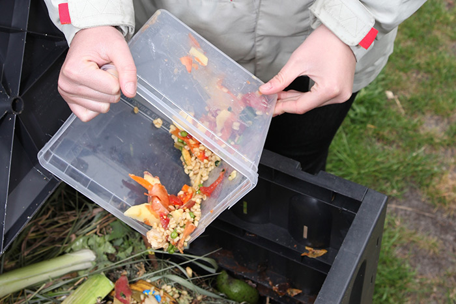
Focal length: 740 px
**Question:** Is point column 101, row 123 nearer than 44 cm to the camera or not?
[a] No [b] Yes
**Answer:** [a]

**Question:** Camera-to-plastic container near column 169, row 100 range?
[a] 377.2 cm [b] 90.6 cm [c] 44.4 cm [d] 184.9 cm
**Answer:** [b]

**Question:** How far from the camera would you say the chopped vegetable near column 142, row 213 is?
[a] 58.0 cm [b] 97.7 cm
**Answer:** [b]

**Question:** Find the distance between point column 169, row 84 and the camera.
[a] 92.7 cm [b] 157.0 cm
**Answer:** [a]

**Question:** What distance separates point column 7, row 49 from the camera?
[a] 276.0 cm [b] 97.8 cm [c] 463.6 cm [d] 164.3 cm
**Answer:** [b]

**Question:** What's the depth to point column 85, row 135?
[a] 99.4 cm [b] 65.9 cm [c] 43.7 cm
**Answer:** [a]

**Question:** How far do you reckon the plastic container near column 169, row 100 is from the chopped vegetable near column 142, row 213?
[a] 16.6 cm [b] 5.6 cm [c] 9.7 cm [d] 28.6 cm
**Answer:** [a]

